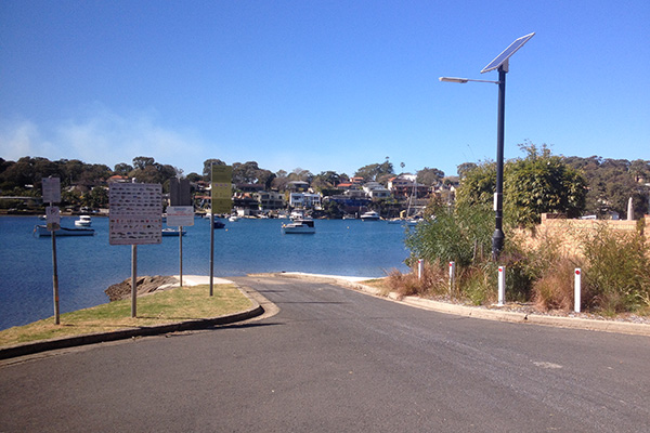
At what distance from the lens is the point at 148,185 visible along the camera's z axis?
10172mm

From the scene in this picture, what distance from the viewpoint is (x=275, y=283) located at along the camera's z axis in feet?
67.7

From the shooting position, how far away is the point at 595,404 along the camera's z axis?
5.55 meters

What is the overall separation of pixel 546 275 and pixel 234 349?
8.12 m

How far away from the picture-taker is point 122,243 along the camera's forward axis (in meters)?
9.67

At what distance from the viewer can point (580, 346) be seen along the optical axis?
27.4 feet

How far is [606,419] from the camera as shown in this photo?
511 centimetres

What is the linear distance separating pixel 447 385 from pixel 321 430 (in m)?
2.04

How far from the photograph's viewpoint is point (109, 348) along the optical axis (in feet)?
26.6

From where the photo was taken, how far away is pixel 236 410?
5254mm

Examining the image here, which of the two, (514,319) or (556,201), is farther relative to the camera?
(556,201)

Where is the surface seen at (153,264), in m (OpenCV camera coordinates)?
(-14.50, 4.07, 42.56)

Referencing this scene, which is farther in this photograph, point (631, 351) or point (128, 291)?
point (128, 291)

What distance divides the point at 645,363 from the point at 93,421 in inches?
289

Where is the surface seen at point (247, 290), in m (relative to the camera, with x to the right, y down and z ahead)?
(-2.55, 2.44, 16.59)

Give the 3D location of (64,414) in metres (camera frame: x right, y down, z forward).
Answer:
(-2.67, 2.03, 5.17)

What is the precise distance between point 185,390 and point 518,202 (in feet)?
45.5

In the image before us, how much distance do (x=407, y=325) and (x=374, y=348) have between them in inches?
90.2

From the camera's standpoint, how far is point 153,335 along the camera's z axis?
9.27 m

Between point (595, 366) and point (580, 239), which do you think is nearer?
point (595, 366)

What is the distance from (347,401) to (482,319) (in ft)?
21.3

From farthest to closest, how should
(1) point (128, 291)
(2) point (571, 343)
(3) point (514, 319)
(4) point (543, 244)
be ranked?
(1) point (128, 291) → (4) point (543, 244) → (3) point (514, 319) → (2) point (571, 343)

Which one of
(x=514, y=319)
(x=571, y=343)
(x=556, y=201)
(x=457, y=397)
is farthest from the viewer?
(x=556, y=201)
